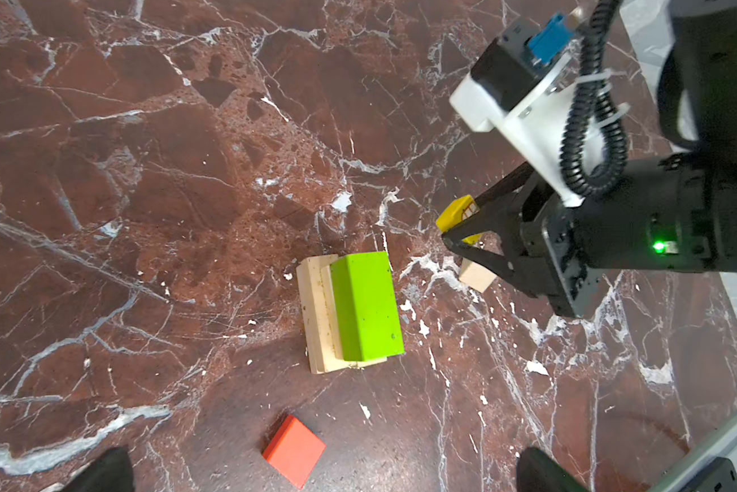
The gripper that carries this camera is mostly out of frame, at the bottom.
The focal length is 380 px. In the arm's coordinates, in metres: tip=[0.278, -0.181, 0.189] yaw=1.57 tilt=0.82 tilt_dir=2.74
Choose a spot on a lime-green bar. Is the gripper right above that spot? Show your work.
Lime-green bar: at (366, 307)
Where the gripper would land: (220, 410)
Error right in the picture ≈ 0.072 m
Error up in the picture ≈ 0.057 m
Picture right, in the arm's axes = (cos(yaw), sin(yaw)) = (cos(1.57), sin(1.57)) = (0.001, 1.000)
Picture up, in the arm's axes = (-sin(yaw), cos(yaw)) = (-1.000, 0.001)
Move = error right × picture right + error up × picture up = 0.072 × (0.001, 1.000) + 0.057 × (-1.000, 0.001) = (-0.057, 0.072) m
Goal = tip + move = (0.278, -0.181) + (-0.057, 0.072) = (0.221, -0.109) m
Distance to move = √((-0.057)² + 0.072²) = 0.092 m
Lined up (within 0.02 m)? 0.092 ≥ 0.02, so no
